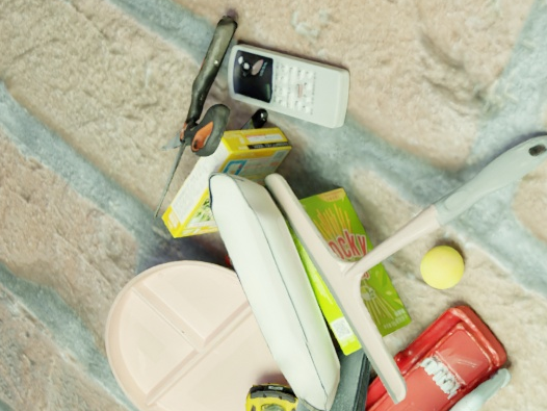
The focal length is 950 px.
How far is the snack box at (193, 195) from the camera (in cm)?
101.2
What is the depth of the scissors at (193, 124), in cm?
99.7
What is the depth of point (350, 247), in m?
0.928
